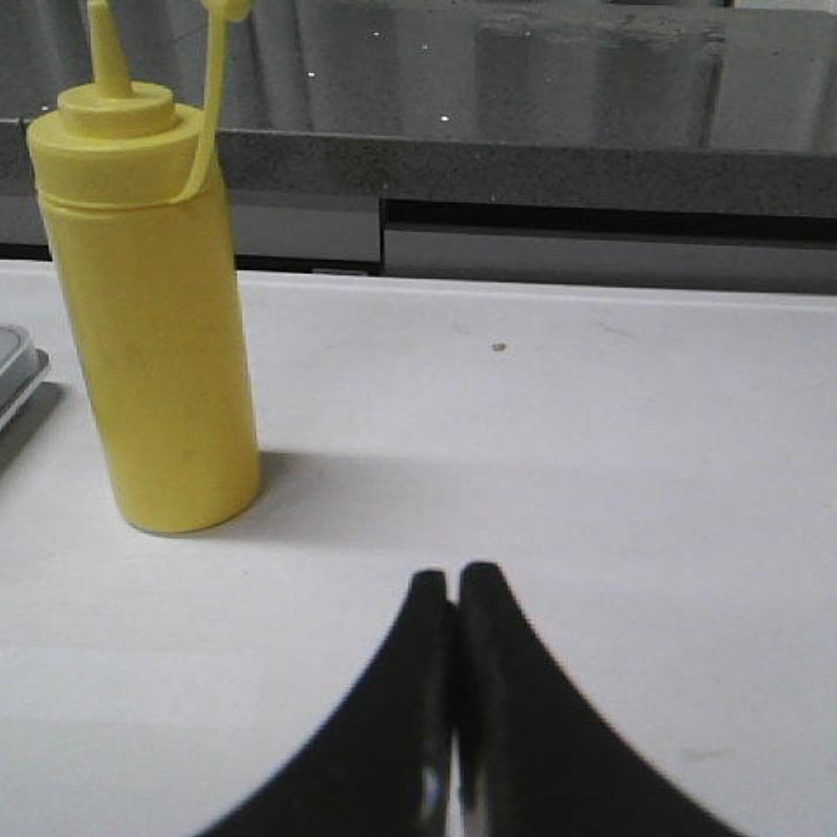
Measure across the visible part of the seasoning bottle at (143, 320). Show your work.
Real size ≈ 17.5 cm
Endpoints: (138, 81), (149, 531)
Size in pixels = √((149 − 138)² + (531 − 81)²) = 450 px
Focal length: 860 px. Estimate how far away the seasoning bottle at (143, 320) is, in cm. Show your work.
Depth = focal length × real size / size in pixels = 860 × 17.5 / 450 = 33.4 cm
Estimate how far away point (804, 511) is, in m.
0.38
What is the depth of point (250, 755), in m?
0.28
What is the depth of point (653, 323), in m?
0.53
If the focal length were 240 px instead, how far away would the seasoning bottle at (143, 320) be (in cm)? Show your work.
Depth = focal length × real size / size in pixels = 240 × 17.5 / 450 = 9.3 cm
